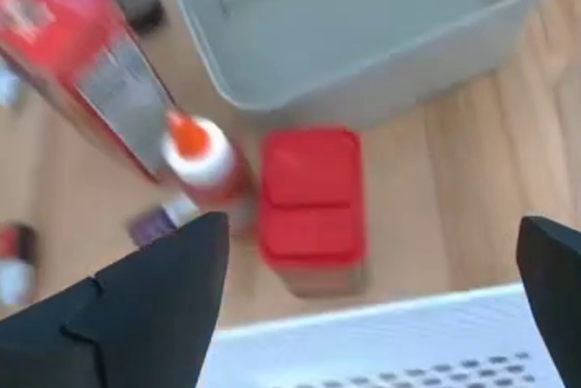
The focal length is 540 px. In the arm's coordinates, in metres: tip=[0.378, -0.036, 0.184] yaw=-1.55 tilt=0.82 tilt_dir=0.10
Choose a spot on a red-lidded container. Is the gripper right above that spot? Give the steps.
Red-lidded container: at (312, 215)
Where the gripper would land: (382, 316)
Offset right in the picture ≈ -0.029 m
Offset up in the picture ≈ 0.043 m
Picture right, in the arm's axes = (cos(yaw), sin(yaw)) = (cos(-1.55), sin(-1.55)) = (0.021, -1.000)
Picture up, in the arm's axes = (-sin(yaw), cos(yaw)) = (1.000, 0.021)
Move = offset right × picture right + offset up × picture up = -0.029 × (0.021, -1.000) + 0.043 × (1.000, 0.021) = (0.042, 0.030) m
Goal = tip + move = (0.378, -0.036) + (0.042, 0.030) = (0.420, -0.006) m
Length of the move = √(0.042² + 0.030²) = 0.052 m
Lined up (within 0.02 m)? 0.052 ≥ 0.02, so no
